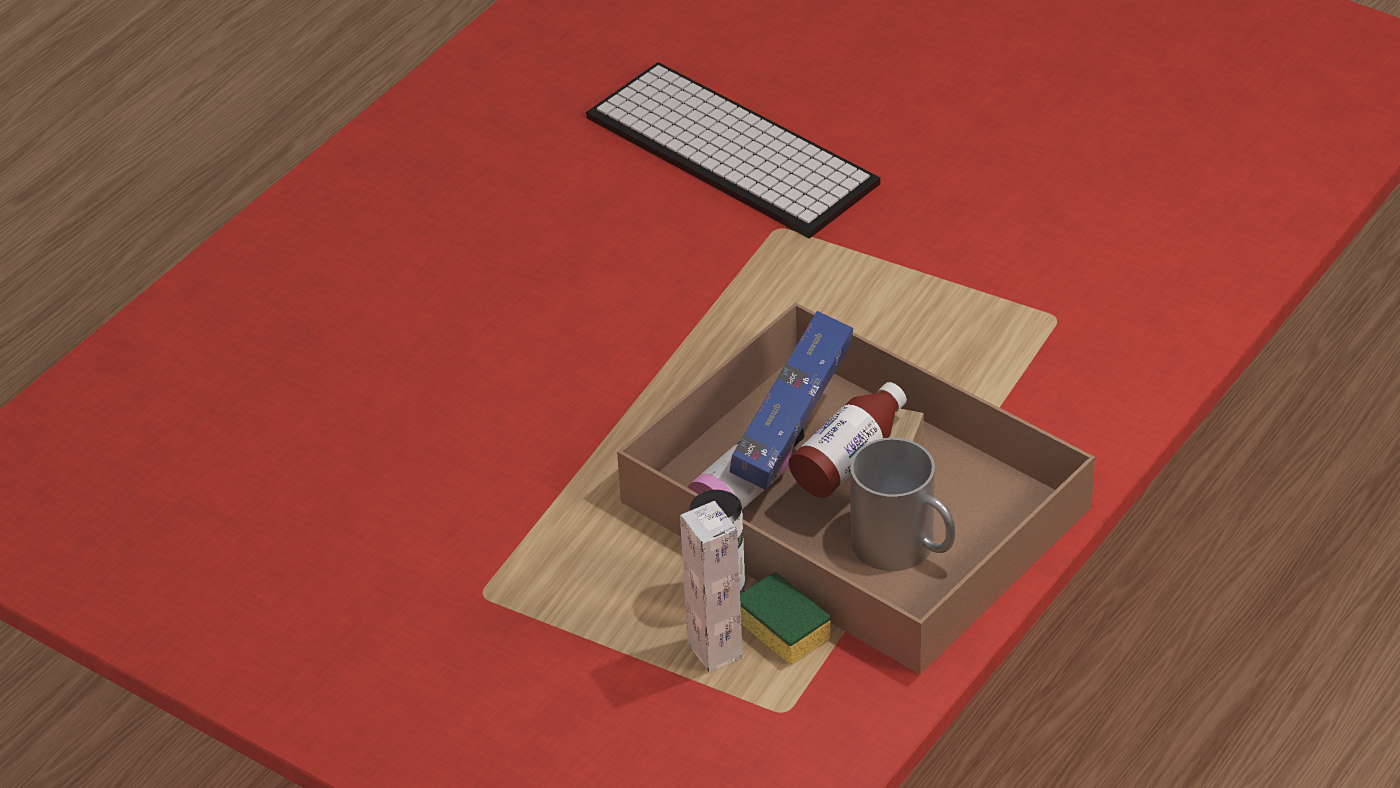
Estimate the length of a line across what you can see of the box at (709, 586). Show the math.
Actual size ≈ 5.7 cm
Opposite edges: (684, 588), (739, 584)
Apparent size = √((739 − 684)² + (588 − 584)²) = 55 px
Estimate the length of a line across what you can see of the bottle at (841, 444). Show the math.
Actual size ≈ 15.4 cm
Opposite edges: (800, 485), (899, 388)
Apparent size = √((899 − 800)² + (485 − 388)²) = 139 px
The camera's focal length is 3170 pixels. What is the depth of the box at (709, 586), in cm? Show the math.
Depth = focal length × actual size ÷ apparent size = 3170 × 5.7 ÷ 55 = 328.5 cm
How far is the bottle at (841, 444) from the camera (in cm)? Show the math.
Depth = focal length × actual size ÷ apparent size = 3170 × 15.4 ÷ 139 = 351.2 cm
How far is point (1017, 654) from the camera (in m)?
4.17
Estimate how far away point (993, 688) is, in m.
4.13
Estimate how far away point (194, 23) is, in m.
5.27
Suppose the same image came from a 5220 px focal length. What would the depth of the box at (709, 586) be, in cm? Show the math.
Depth = focal length × actual size ÷ apparent size = 5220 × 5.7 ÷ 55 = 541.0 cm
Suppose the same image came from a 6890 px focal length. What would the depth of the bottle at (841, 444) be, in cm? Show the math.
Depth = focal length × actual size ÷ apparent size = 6890 × 15.4 ÷ 139 = 763.4 cm
